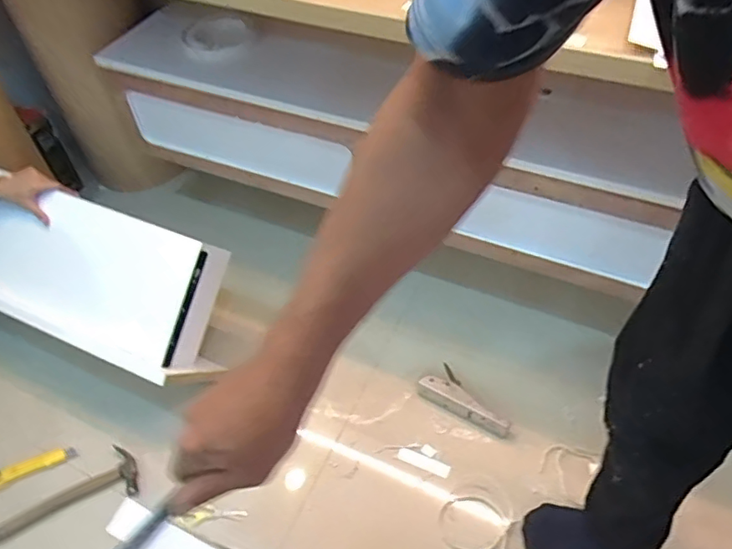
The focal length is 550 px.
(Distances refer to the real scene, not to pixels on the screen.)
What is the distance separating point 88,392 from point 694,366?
1.11 meters

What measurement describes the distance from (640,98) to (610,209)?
18.7cm

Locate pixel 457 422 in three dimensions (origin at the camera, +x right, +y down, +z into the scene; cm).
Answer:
(19.2, 31.3, 116.4)

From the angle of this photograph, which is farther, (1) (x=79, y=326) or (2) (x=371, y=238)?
(1) (x=79, y=326)

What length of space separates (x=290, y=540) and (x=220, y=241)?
773 millimetres

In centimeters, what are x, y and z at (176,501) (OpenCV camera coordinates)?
(-13.3, 15.9, 37.8)

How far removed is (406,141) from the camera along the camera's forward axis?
33.3cm

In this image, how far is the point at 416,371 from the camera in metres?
1.22

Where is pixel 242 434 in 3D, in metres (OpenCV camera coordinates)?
(-0.084, 0.109, 0.369)

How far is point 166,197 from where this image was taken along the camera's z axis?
5.565 feet

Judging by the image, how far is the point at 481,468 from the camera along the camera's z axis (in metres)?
1.10

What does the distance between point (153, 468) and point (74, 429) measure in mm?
194

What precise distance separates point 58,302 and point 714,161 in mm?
1186

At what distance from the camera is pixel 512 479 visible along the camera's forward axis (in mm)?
1083

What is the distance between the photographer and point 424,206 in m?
0.35

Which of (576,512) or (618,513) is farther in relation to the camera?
(576,512)

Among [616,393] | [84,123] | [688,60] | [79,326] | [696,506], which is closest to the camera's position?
[688,60]

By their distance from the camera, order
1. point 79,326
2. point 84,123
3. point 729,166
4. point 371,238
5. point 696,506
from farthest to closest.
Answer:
1. point 84,123
2. point 79,326
3. point 696,506
4. point 371,238
5. point 729,166

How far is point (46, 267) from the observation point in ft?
3.73

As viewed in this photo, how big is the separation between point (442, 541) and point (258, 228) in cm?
90.6

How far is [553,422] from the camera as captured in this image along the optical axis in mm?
1147

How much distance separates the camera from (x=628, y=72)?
73.8 centimetres

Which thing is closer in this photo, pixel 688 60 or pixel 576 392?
pixel 688 60
